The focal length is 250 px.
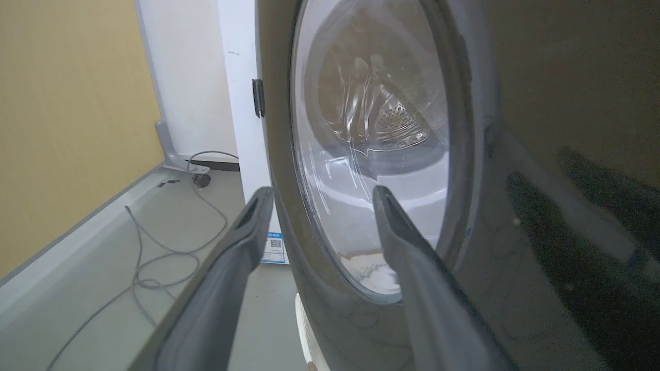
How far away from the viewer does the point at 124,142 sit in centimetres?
87.1

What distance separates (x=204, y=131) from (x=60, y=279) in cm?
67.7

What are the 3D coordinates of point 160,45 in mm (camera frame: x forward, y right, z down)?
(904, -616, -498)

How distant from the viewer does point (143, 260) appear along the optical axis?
72.4 cm

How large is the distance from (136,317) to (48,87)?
63.4 cm

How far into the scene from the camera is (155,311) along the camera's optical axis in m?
0.591

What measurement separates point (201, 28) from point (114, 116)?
1.386ft

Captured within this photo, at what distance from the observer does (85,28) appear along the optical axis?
67.9cm

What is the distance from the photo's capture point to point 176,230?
0.834m

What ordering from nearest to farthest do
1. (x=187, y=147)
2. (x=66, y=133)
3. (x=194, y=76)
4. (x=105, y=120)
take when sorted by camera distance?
(x=66, y=133), (x=105, y=120), (x=194, y=76), (x=187, y=147)

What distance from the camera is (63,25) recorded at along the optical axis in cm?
61.7

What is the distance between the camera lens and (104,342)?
0.524 meters

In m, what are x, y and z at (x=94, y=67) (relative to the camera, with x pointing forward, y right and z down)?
(0.726, -0.704, -0.339)

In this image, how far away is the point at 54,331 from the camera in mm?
535

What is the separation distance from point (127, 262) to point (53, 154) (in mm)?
360

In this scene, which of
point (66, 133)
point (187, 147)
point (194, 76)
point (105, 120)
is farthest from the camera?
point (187, 147)

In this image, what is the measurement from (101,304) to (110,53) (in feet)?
2.456

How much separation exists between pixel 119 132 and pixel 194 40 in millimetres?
419

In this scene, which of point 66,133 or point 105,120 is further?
point 105,120

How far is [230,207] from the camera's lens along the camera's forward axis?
941 mm

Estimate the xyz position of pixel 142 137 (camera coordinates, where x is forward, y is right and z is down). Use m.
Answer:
(0.944, -0.708, -0.161)

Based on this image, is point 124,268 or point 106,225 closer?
point 124,268
